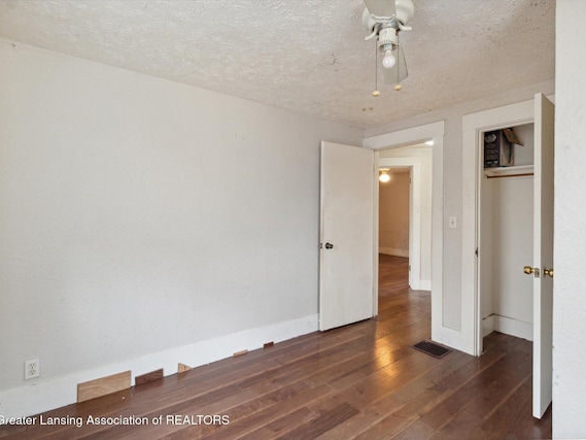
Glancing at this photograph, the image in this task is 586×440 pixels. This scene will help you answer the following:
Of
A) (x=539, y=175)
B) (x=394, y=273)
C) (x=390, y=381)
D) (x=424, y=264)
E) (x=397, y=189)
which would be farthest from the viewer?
(x=397, y=189)

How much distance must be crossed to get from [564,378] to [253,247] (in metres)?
2.18

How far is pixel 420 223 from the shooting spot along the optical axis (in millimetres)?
5179

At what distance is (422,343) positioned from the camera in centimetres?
288

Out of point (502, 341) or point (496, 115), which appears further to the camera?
point (502, 341)

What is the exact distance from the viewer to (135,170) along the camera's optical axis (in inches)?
85.7

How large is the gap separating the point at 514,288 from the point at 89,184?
13.2 ft

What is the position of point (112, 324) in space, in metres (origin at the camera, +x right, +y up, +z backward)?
(-1.29, -0.75, -2.10)

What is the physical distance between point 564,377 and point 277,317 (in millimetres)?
2152

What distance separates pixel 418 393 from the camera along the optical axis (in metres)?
2.08

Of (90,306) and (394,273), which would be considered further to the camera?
(394,273)

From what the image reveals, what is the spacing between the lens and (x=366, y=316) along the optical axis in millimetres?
3480

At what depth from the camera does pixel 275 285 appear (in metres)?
2.90

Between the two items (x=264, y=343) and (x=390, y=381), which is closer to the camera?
(x=390, y=381)

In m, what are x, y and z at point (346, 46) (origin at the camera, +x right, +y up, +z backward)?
(0.33, 1.05, -1.79)

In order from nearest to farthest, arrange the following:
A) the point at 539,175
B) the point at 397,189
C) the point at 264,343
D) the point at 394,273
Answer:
the point at 539,175, the point at 264,343, the point at 394,273, the point at 397,189

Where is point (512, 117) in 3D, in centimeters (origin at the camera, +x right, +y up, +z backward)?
(181, 84, -242)

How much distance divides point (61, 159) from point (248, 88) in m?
1.44

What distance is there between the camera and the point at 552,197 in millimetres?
1871

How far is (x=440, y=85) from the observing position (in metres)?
2.34

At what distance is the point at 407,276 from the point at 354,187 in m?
3.43

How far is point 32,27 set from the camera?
5.37 feet

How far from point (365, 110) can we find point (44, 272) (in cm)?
291
